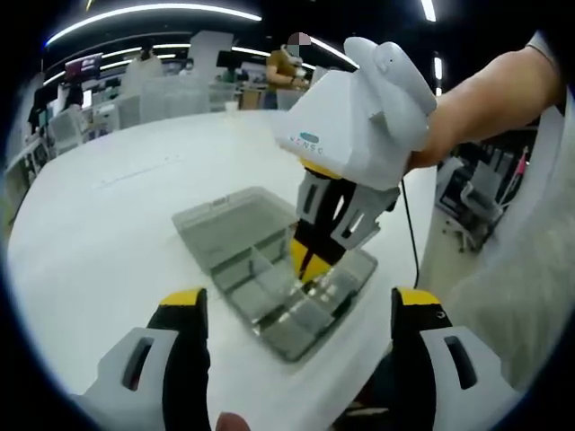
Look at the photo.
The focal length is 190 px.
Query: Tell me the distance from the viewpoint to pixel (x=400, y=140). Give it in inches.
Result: Roughly 2.5 in from the viewpoint.
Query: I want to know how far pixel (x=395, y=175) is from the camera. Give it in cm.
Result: Depth: 8.7 cm.
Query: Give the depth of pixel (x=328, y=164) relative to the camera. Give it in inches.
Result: Maybe 3.1 in.
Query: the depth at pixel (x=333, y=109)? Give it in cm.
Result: 7.5 cm.
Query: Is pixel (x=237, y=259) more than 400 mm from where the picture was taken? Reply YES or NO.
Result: NO
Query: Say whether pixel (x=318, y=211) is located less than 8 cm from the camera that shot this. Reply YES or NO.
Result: NO
